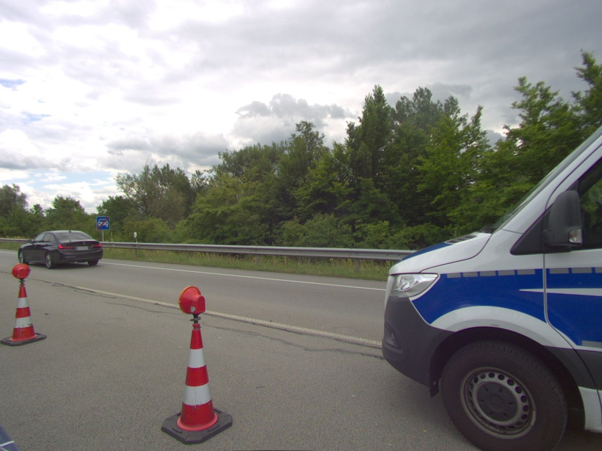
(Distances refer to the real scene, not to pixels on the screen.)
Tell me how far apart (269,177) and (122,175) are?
36.9 metres

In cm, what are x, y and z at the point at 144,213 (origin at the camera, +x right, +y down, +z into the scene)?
(-2170, -162, 5054)

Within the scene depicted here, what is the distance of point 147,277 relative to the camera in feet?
36.8

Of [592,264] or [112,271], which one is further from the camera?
[112,271]

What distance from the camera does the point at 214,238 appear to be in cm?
2036

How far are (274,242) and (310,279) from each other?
39.3ft

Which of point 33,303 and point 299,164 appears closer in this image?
point 33,303

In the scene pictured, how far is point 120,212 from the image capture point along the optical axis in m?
49.4

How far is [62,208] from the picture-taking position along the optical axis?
56.8m

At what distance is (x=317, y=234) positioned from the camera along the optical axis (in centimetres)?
1586

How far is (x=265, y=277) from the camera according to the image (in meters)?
11.2

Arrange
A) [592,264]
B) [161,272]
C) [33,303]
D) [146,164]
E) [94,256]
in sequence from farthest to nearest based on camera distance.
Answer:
[146,164] > [94,256] > [161,272] > [33,303] > [592,264]

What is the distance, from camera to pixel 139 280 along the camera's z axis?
35.5ft

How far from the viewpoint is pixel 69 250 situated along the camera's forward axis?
510 inches

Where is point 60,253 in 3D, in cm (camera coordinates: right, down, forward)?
(-864, 100, 1292)

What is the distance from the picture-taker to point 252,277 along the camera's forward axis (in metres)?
11.0

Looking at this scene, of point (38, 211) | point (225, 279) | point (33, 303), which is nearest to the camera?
point (33, 303)

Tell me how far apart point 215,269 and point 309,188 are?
7.91 metres

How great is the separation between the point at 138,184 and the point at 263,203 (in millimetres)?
30444

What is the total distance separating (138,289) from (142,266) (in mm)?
6041

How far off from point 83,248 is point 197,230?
10.3 meters

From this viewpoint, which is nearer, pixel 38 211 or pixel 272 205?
pixel 272 205

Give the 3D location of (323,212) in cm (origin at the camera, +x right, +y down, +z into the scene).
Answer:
(112, -66, 1942)
